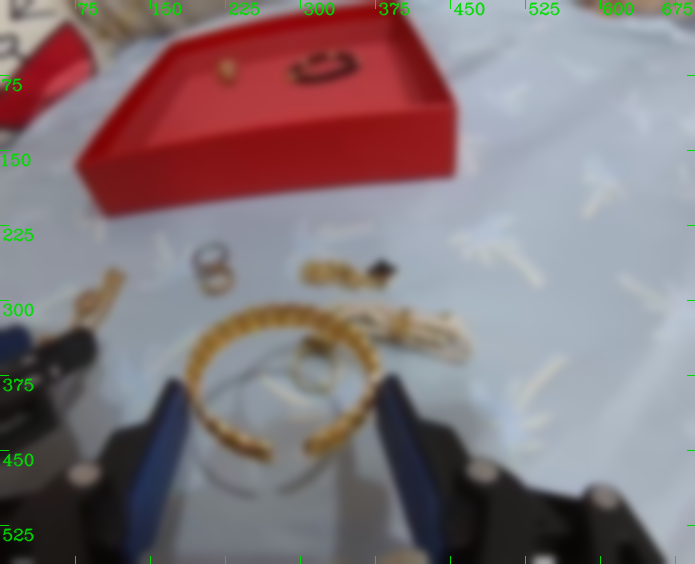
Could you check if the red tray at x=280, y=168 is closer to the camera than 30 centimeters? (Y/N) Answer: Y
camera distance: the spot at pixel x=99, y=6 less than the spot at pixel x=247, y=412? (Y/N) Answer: N
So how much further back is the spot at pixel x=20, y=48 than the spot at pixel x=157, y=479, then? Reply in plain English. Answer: The gap is 30 centimeters.
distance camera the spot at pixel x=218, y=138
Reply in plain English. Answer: It's 23 centimeters away.
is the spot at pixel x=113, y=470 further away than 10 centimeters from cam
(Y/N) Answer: N
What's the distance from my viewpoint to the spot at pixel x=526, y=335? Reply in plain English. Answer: Roughly 18 centimeters.
